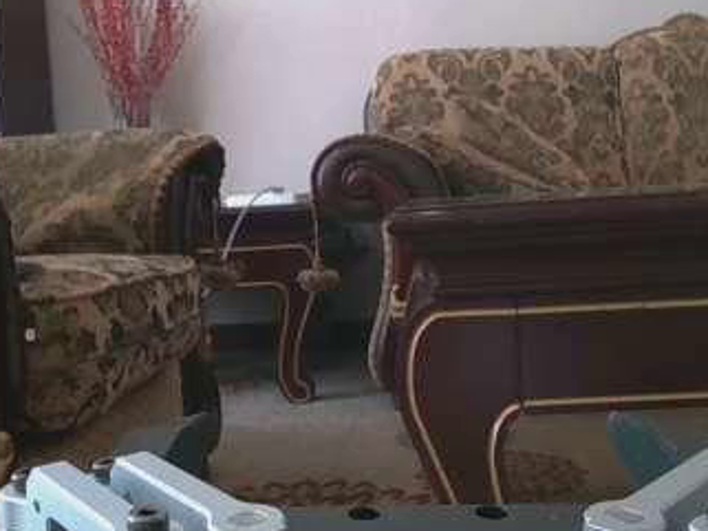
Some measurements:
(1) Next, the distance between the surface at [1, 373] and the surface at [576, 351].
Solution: approximately 56.3 centimetres
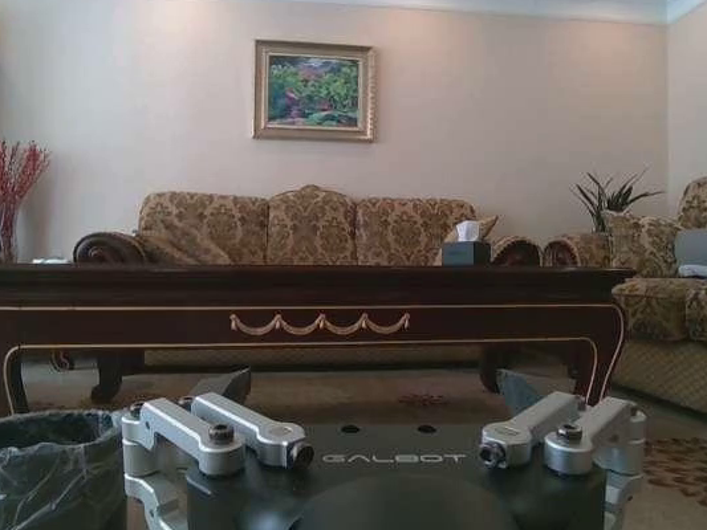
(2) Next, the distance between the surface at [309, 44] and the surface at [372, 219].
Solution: approximately 127.3 centimetres
